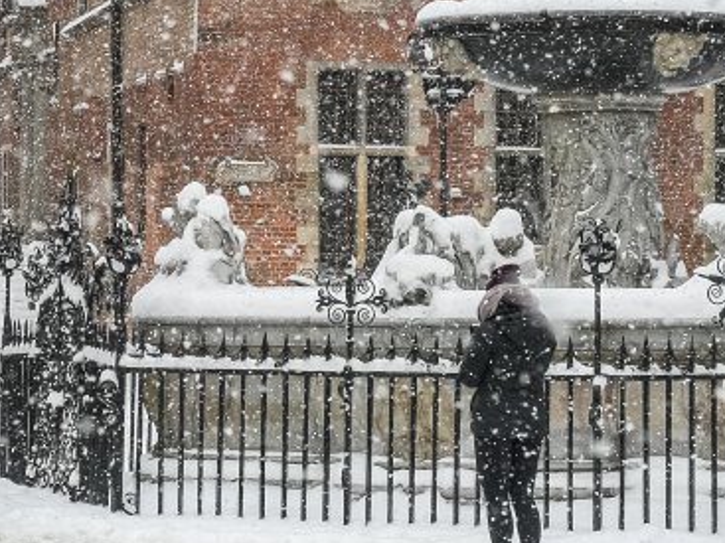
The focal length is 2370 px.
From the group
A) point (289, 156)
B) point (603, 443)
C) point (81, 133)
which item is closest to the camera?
point (603, 443)

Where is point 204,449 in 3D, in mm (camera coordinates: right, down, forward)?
(-1091, 1231, 16412)

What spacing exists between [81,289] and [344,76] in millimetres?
12190

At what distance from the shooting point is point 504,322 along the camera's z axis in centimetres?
1226

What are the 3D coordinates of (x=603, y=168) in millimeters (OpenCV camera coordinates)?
(1718, -737, 17251)

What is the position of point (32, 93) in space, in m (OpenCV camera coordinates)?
(-5.37, -2.91, 38.47)

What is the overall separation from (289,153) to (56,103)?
10.1 meters

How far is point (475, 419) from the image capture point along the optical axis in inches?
479

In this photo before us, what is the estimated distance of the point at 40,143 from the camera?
38.1m

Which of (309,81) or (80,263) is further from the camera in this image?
(309,81)

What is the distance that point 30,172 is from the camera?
3862 cm

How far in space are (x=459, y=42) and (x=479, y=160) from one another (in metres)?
11.3

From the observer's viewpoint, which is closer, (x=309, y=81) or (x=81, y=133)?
(x=309, y=81)

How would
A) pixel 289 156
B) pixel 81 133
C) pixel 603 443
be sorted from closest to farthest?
pixel 603 443 < pixel 289 156 < pixel 81 133

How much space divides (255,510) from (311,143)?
40.4 feet

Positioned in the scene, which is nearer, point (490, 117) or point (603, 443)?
point (603, 443)

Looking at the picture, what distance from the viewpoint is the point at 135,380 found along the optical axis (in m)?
15.2

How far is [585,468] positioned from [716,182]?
13.2 metres

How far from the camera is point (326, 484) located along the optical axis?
14.3 meters

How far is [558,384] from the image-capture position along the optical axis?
55.3 ft

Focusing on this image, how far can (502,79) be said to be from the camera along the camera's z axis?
1723 centimetres

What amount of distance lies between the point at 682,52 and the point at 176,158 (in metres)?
11.5

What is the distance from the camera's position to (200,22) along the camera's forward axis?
26.9 metres
